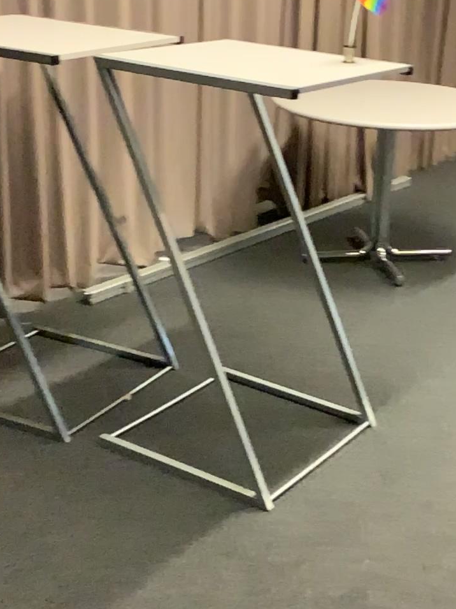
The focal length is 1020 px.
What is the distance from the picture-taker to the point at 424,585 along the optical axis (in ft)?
7.80

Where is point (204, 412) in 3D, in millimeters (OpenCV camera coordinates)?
(-70, 333, 3149)

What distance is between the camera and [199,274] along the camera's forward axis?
4.31 meters

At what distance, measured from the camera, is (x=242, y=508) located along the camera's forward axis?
2664 mm

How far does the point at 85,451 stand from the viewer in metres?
2.92

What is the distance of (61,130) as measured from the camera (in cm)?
382

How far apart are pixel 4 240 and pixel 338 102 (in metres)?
1.50

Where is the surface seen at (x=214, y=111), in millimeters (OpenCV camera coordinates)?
(-61, -876, 4636)

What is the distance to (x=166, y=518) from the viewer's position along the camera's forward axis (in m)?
2.62

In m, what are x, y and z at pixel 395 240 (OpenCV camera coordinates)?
(0.79, -0.30, 4.76)

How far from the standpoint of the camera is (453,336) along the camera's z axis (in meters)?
3.75

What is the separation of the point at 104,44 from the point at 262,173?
236cm

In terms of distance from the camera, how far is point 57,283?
3.84 m

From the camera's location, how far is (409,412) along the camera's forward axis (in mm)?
3182
